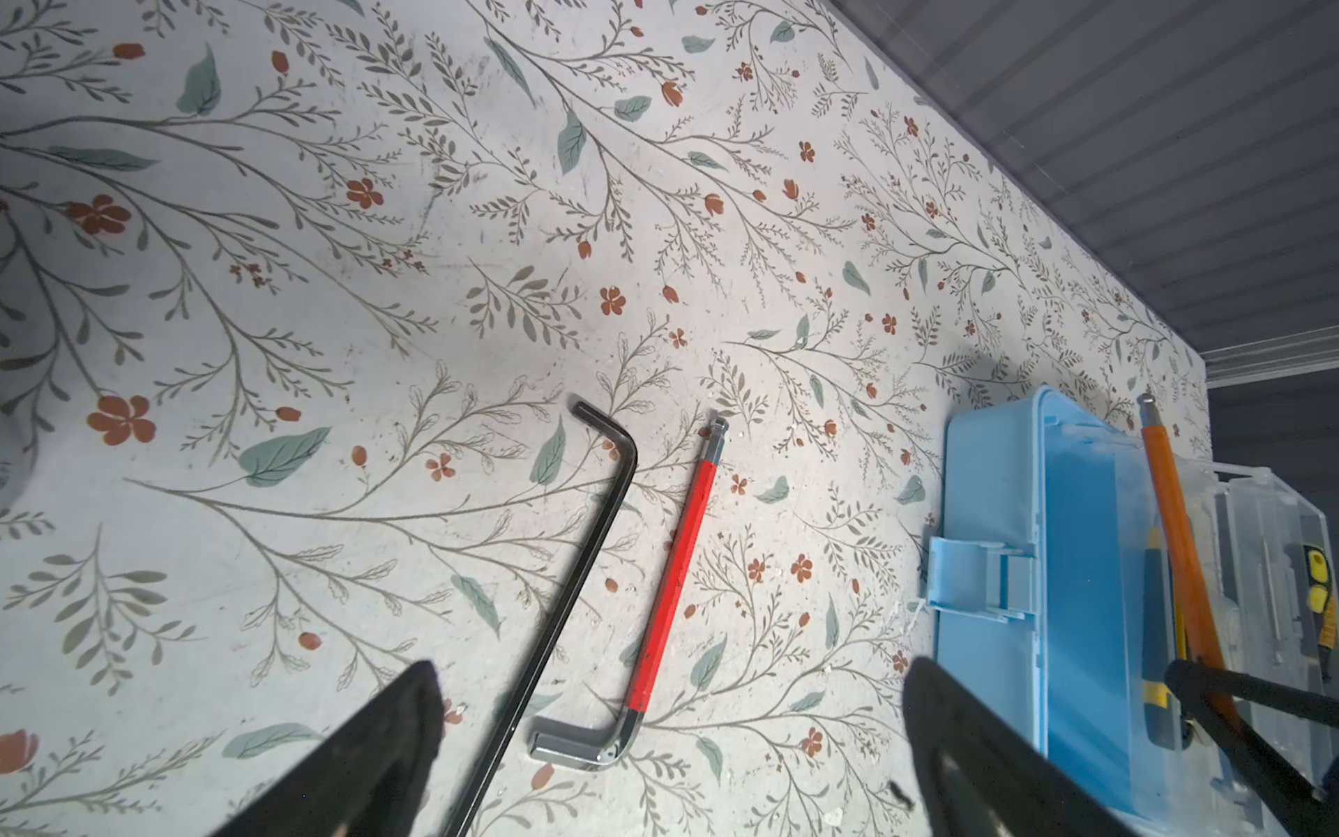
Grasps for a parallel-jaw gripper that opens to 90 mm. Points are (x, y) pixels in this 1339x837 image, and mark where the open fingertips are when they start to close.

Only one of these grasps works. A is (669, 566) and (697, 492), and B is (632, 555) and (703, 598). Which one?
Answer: B

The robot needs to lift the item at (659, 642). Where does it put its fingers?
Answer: [[624, 555], [710, 605]]

